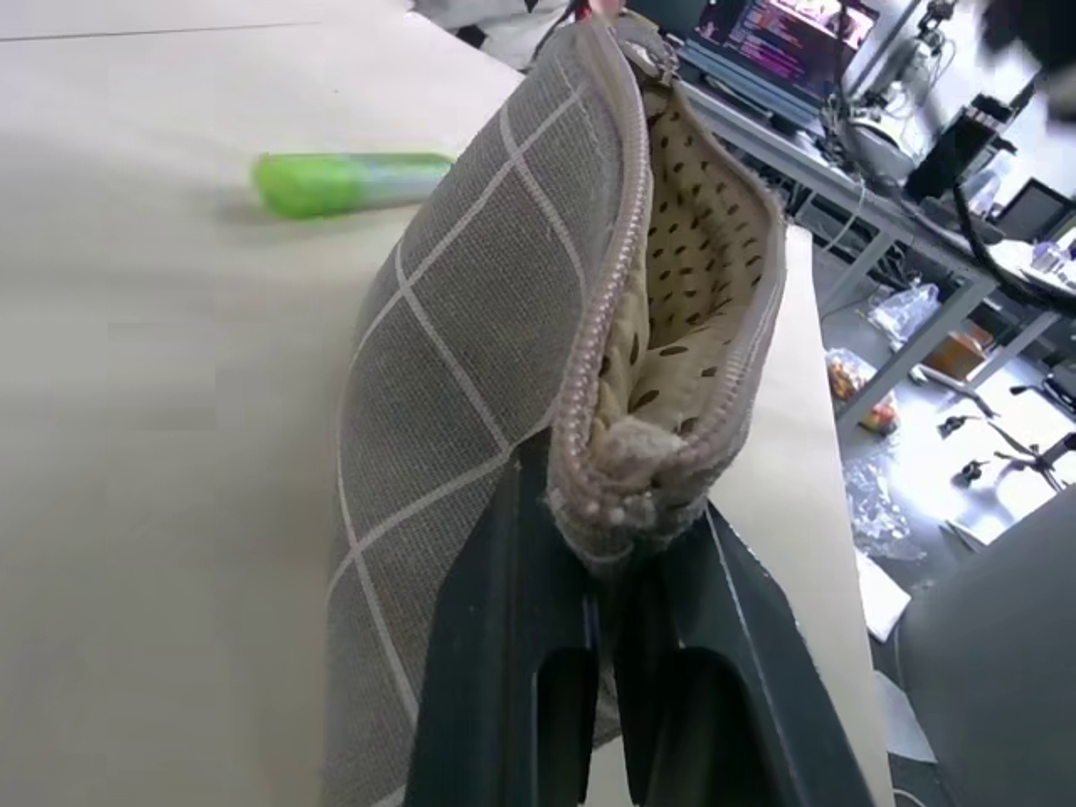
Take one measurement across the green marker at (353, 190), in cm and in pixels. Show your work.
True size ≈ 2.4 cm
Edge pixels: (353, 153), (353, 212)
Apparent size = 212 − 153 = 59 px
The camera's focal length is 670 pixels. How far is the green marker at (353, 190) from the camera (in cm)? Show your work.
Depth = focal length × true size ÷ apparent size = 670 × 2.4 ÷ 59 = 27.3 cm
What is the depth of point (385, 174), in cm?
28.6
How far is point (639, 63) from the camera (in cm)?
13.1
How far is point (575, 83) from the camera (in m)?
0.128
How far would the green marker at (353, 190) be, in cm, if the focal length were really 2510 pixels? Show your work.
Depth = focal length × true size ÷ apparent size = 2510 × 2.4 ÷ 59 = 102.1 cm
